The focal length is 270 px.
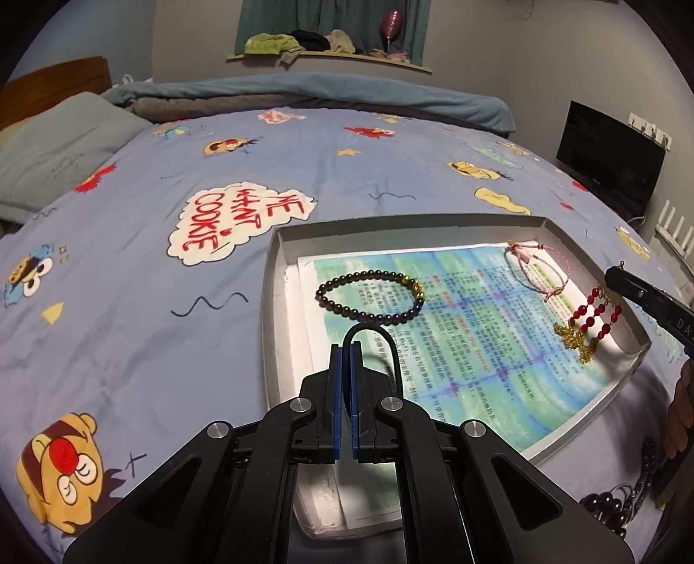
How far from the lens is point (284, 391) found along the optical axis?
0.393 feet

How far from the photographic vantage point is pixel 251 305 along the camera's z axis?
0.173 m

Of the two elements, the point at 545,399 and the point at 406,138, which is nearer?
the point at 545,399

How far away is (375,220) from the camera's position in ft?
0.673

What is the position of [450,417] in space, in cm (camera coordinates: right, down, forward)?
(5.6, 7.1, 12.5)

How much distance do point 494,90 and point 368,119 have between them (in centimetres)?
208.6

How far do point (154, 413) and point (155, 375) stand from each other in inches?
1.01

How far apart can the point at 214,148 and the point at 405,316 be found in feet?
1.608

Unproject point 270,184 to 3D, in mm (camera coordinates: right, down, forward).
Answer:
(-95, -128, 309)

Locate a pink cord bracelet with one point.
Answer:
[538, 270]

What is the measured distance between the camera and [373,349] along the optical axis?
0.157 metres

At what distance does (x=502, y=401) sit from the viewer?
0.131 m

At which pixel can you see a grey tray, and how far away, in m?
[277, 313], 0.154 m

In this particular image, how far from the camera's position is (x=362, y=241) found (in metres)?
0.213

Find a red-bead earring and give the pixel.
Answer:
[594,314]

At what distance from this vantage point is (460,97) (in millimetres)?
866

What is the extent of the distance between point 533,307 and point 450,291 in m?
0.080

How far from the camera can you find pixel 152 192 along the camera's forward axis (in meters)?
0.285

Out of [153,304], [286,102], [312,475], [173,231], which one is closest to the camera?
[312,475]

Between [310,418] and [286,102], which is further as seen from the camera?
[286,102]

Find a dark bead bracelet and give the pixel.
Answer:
(369, 297)
